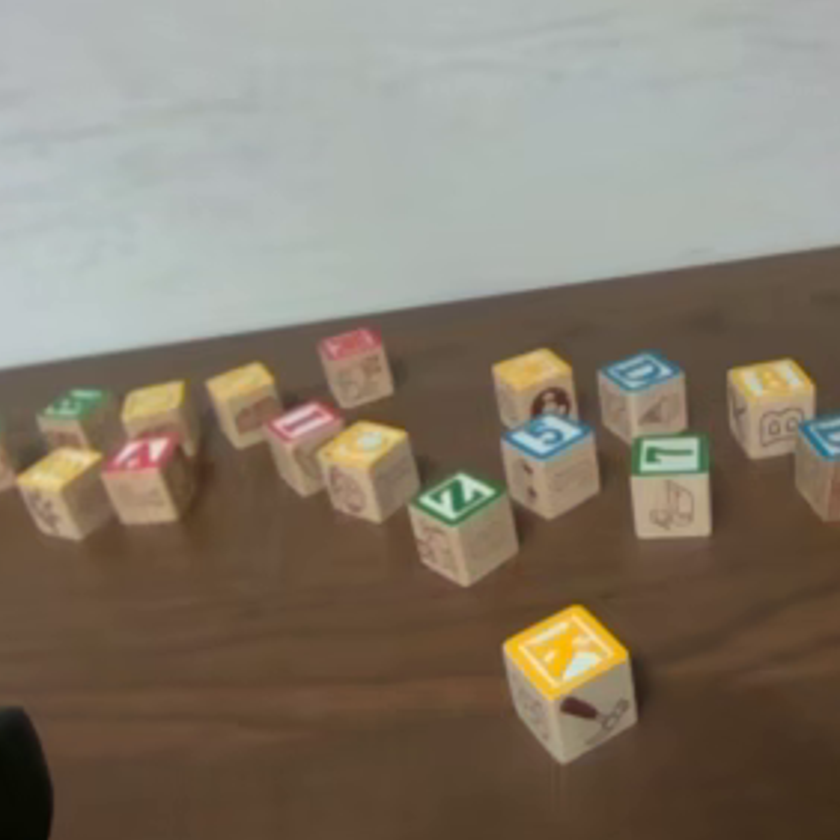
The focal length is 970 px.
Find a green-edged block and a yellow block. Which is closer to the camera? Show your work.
Green-edged block: at (460, 492), depth ≈ 38.2 cm
Yellow block: at (567, 650), depth ≈ 30.2 cm
Depths: 30.2 < 38.2
Closer to the camera: yellow block
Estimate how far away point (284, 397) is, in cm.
54.7
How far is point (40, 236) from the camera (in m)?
0.597
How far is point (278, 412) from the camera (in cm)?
50.2
